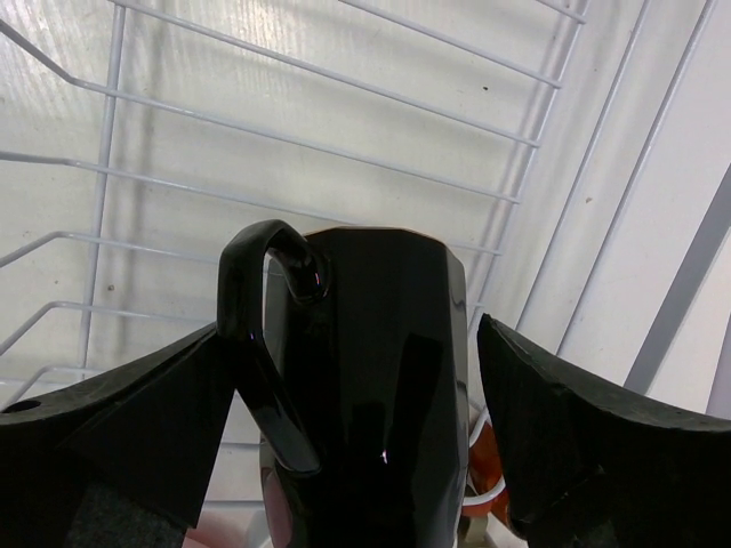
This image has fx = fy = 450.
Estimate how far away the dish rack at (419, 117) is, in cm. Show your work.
Physical size ≈ 29.6 cm
Opposite edges: (17, 202), (588, 202)
Size in the image = 588 - 17 = 571 px
Depth = focal length * physical size / size in the image = 450 * 29.6 / 571 = 23.3 cm
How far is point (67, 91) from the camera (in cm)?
18.3
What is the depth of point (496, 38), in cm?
22.3
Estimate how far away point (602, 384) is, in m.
0.090
